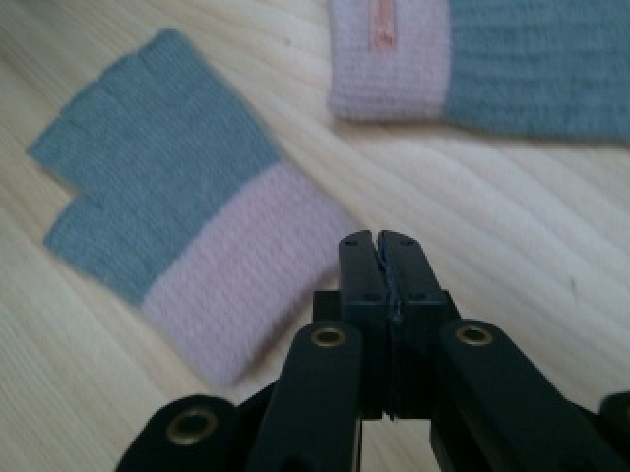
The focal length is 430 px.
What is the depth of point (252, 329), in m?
0.156
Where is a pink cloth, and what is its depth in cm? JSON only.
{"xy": [225, 295], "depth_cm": 16.2}
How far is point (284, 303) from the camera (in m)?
0.160
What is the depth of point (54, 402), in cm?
17.8
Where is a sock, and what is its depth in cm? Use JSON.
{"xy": [199, 227], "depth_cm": 17.4}
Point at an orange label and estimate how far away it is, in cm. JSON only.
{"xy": [378, 22], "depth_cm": 18.9}
